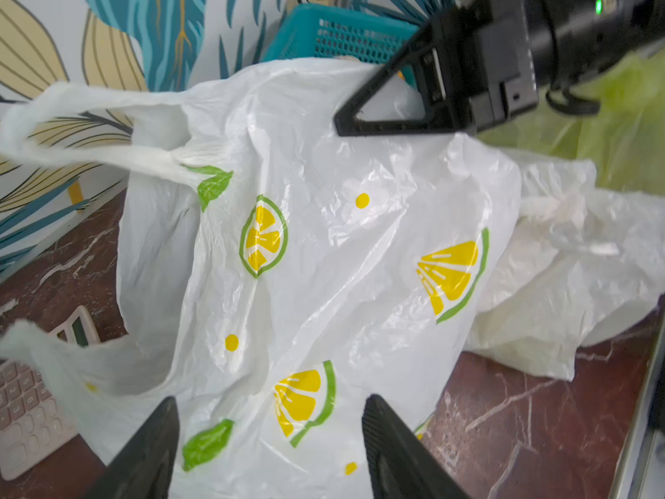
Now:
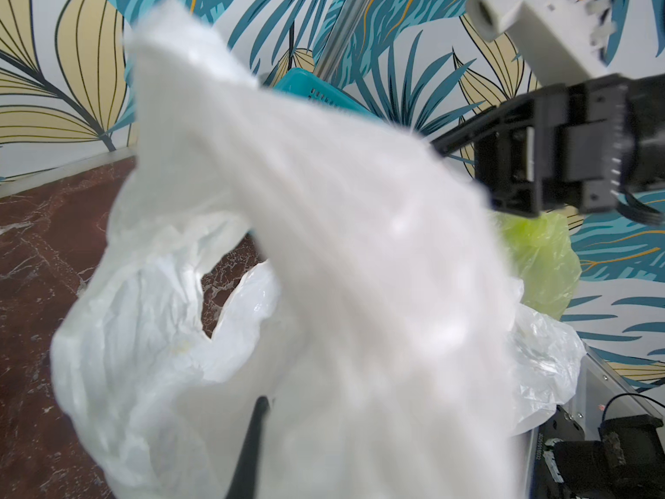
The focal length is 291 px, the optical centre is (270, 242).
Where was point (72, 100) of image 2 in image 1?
[114, 122]
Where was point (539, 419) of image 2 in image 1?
[633, 315]
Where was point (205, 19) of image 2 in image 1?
out of view
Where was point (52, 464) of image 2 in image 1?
hidden
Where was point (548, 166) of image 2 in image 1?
moved
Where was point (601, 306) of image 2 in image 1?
out of view
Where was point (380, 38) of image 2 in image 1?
out of view
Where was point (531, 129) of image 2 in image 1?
moved
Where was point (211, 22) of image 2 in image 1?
out of view
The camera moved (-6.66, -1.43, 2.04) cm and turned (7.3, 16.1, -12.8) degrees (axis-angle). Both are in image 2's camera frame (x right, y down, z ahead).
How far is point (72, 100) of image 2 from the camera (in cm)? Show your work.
In image 1: (114, 122)
Lens distortion: small, but non-square pixels can throw off triangulation
Depth ≈ 37.1 cm
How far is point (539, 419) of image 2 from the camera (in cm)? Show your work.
In image 1: (633, 315)
Lens distortion: small, but non-square pixels can throw off triangulation
Depth ≈ 31.9 cm
